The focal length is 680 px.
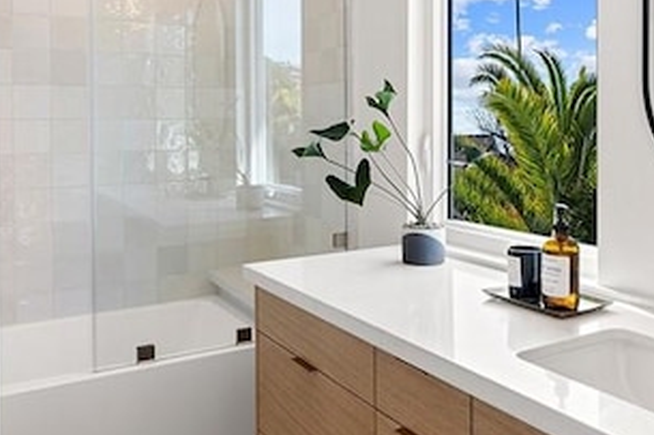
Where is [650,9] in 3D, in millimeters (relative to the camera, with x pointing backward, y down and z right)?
(-1461, -471, 736)

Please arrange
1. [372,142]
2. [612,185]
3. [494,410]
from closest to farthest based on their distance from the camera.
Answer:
1. [494,410]
2. [612,185]
3. [372,142]

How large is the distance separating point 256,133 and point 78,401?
3.70ft

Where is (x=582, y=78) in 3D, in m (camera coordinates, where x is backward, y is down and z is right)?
(-2.08, -0.44, 0.81)

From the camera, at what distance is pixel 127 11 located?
8.09ft

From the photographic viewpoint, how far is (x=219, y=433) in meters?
2.43

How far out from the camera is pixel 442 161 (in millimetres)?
2373

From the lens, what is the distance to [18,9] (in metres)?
2.76

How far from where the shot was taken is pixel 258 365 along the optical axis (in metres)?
2.05

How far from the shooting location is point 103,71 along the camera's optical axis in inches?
97.2

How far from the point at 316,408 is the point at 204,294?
1104 millimetres

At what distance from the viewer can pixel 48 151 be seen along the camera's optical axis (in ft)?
9.48

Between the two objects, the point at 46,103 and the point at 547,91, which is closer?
the point at 547,91

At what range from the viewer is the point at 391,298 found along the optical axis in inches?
64.3

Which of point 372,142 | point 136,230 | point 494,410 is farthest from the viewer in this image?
point 136,230

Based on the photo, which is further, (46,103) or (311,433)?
(46,103)

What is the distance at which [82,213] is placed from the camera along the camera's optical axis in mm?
2940

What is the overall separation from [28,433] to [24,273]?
0.91m

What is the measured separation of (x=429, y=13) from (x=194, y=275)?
1.33 m

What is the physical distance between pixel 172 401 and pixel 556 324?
1.40 meters

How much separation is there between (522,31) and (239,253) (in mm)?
1380

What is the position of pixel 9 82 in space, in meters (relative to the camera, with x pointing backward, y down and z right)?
(-2.81, -0.57, -1.31)
